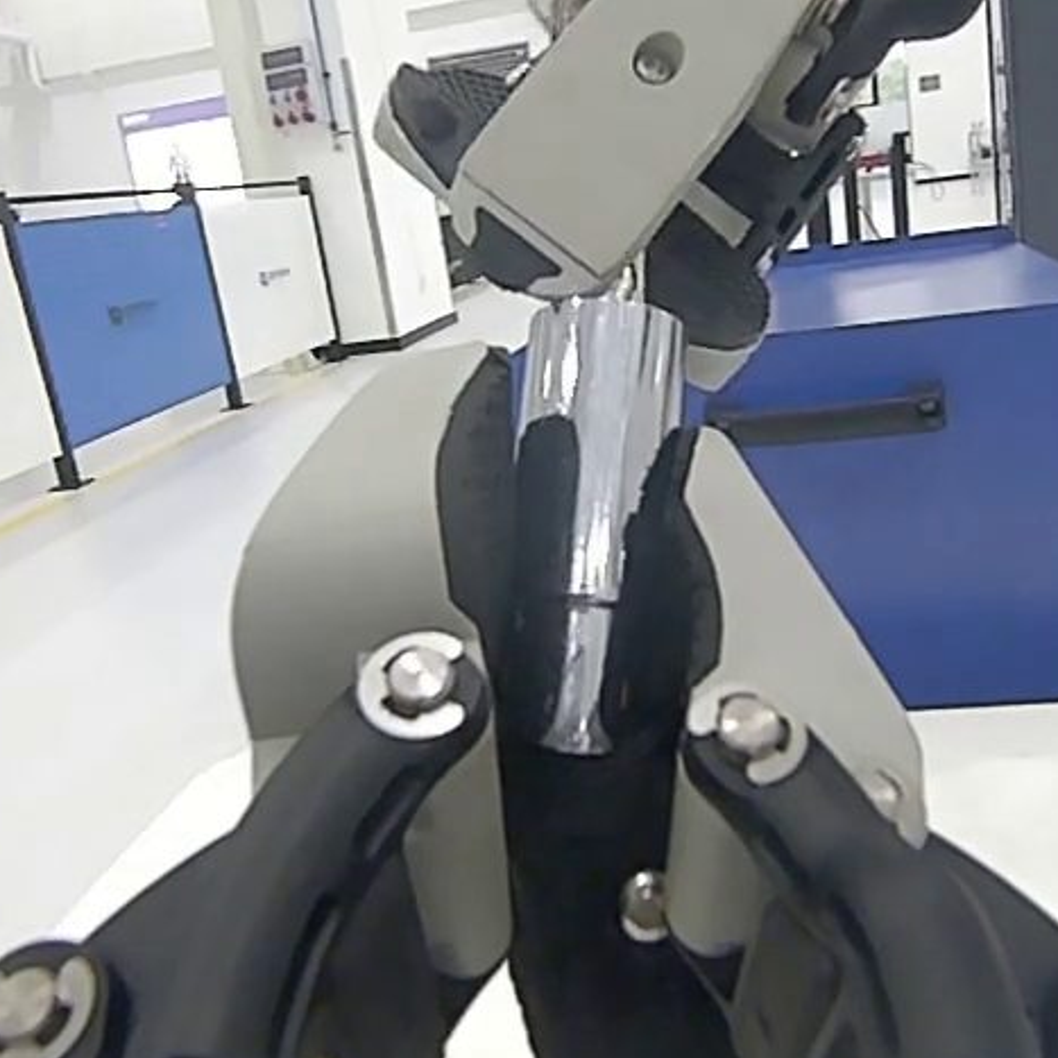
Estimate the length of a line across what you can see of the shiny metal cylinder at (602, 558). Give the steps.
Real size ≈ 5.1 cm
Edges: (602, 295), (602, 753)
Size in the image = 753 − 295 = 458 px
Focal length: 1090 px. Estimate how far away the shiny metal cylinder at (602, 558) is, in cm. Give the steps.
Distance = focal length × real size ÷ size in the image = 1090 × 5.1 ÷ 458 = 12.1 cm
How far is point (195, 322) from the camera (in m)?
5.40
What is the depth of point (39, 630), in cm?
280.0
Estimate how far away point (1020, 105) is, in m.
3.91
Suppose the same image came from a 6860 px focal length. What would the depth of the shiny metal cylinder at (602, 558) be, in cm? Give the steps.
Distance = focal length × real size ÷ size in the image = 6860 × 5.1 ÷ 458 = 76.4 cm
